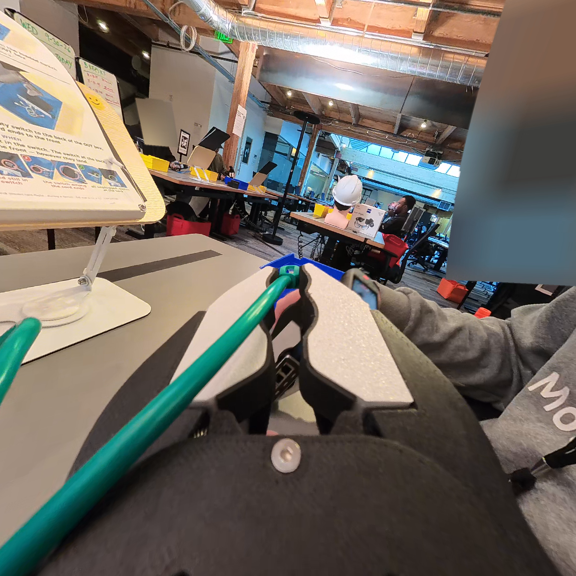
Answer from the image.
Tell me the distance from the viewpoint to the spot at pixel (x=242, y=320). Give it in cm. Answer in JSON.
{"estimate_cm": 7.5}

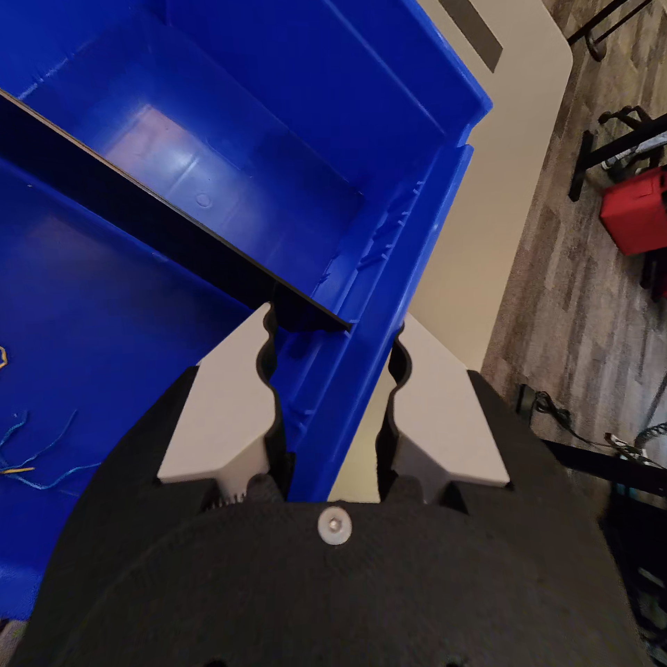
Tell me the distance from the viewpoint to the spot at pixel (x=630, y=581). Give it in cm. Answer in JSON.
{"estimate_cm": 155.2}

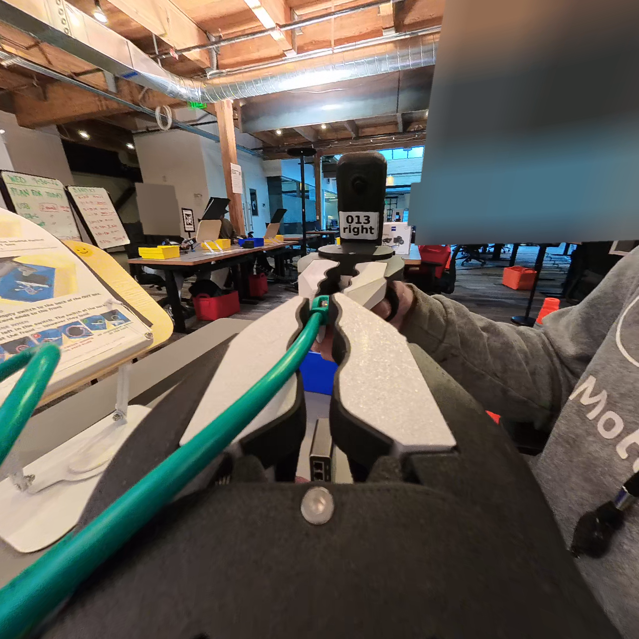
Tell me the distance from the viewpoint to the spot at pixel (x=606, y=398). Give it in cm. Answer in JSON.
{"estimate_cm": 24.0}

